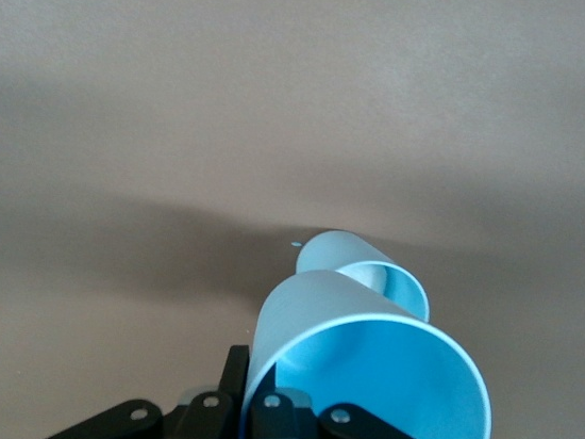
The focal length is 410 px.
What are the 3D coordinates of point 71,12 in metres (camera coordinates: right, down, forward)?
(-0.132, -0.123, 0.242)

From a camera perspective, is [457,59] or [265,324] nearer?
[265,324]

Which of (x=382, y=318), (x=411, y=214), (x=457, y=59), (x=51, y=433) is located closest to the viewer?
(x=382, y=318)

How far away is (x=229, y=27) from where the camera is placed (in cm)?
25.5

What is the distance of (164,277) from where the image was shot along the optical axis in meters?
0.300

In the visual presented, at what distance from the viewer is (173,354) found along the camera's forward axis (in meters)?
0.321

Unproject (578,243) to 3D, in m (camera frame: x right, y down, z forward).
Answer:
(0.227, 0.019, 0.333)

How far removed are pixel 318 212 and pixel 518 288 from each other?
0.181m

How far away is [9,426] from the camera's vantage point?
32.4 centimetres

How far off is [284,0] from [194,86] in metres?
0.077

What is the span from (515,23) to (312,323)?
10.24 inches

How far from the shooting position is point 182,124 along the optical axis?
269mm

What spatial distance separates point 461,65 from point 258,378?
24.8cm

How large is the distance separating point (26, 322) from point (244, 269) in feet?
0.554

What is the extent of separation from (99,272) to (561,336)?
384 mm

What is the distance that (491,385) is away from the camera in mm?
368

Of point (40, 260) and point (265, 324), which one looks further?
point (40, 260)

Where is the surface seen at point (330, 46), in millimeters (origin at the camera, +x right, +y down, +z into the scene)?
(24, -110, 266)

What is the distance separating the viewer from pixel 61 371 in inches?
12.37

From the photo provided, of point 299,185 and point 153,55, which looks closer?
point 153,55

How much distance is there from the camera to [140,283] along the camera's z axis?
30.0cm

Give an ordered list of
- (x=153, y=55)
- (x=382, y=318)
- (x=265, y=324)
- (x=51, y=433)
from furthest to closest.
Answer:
(x=51, y=433) → (x=153, y=55) → (x=265, y=324) → (x=382, y=318)

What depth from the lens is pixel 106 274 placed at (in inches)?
11.59
